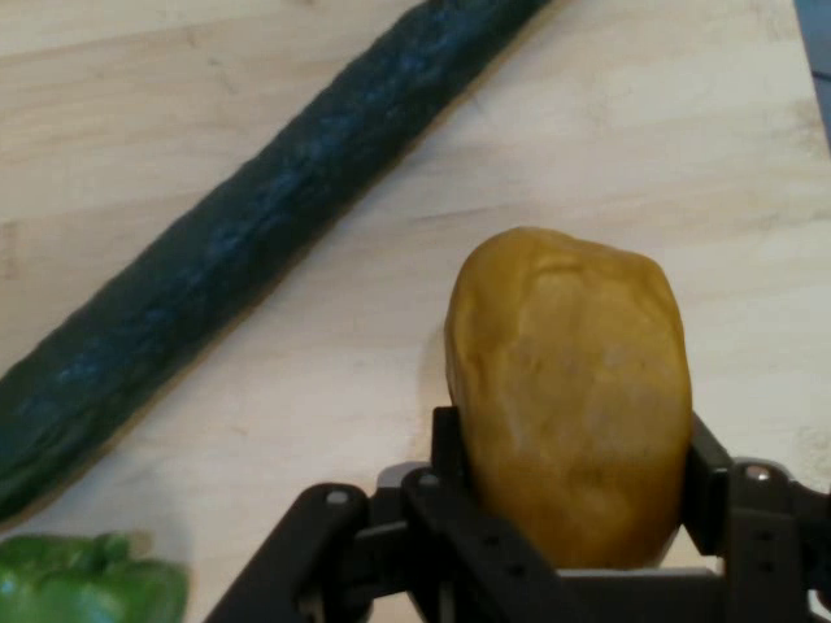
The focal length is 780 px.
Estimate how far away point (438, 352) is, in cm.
28.5
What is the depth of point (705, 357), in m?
0.28
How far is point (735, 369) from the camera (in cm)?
27.6
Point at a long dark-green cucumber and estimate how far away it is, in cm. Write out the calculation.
Position in the image: (234, 260)
Edge pixels: (210, 193), (281, 269)
Apparent span = √((281 − 210)² + (269 − 193)²) = 104 px
True span ≈ 3.5 cm
Depth = focal length × true span ÷ apparent span = 780 × 3.5 ÷ 104 = 26.2 cm
